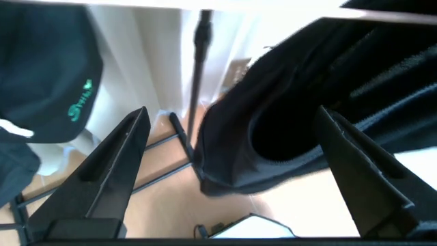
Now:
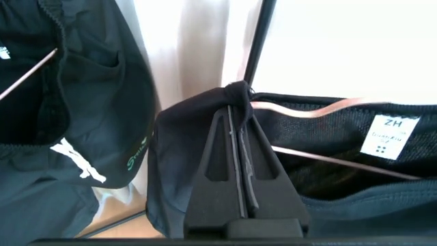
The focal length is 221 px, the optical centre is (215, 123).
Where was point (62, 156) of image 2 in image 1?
out of view
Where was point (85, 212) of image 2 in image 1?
[21, 172]
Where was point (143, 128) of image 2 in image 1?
[80, 68]
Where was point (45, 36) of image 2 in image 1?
out of view
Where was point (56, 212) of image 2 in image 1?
out of view
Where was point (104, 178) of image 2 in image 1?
[31, 132]
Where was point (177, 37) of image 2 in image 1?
out of view
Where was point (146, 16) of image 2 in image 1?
out of view
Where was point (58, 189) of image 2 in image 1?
out of view
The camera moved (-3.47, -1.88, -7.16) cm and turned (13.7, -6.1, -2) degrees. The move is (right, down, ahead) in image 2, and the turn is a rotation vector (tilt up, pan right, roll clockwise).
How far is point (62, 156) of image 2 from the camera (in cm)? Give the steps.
Match in image 1: out of view, so can't triangulate
Estimated depth ≈ 32.5 cm
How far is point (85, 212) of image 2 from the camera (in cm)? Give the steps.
Match in image 1: (21, 172)
Lens distortion: small
Corrected for the turn = (21, 172) rotated by (-13.7, 6.1, 2) degrees = (44, 218)
Parallax in x = 44 - 85 = -41 px
Pixels from centre = 44 - 215 = -171 px
Depth = (focal length · move right - pixels from centre · move ahead) / parallax = (221 · (-3.47) - (-171) · (-7.16)) / (-41) = (-766.87 - 1224.36) / (-41) = -1991.23 / (-41) = 48.6 cm
